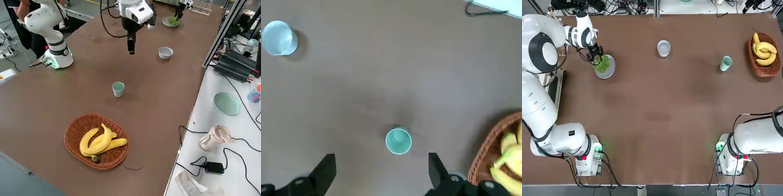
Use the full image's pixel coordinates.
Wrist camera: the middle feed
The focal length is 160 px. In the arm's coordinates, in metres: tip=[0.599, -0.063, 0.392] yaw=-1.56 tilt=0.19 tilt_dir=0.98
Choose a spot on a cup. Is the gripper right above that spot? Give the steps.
Cup: pixel (398, 141)
Spot straight below the gripper: (407, 113)
Error right in the image ≈ -0.028 m
Error up in the image ≈ -0.093 m
Image right, in the arm's axes = (cos(yaw), sin(yaw)) = (cos(-1.56), sin(-1.56)) = (0.011, -1.000)
Image up, in the arm's axes = (-sin(yaw), cos(yaw)) = (1.000, 0.011)
Move = error right * image right + error up * image up = -0.028 * (0.011, -1.000) + (-0.093) * (1.000, 0.011) = (-0.093, 0.027) m
New position = tip + move = (0.599, -0.063) + (-0.093, 0.027) = (0.506, -0.036) m
Distance to move = sqrt((-0.093)^2 + 0.027^2) = 0.097 m
Lined up (within 0.02 m)? 0.097 >= 0.02, so no
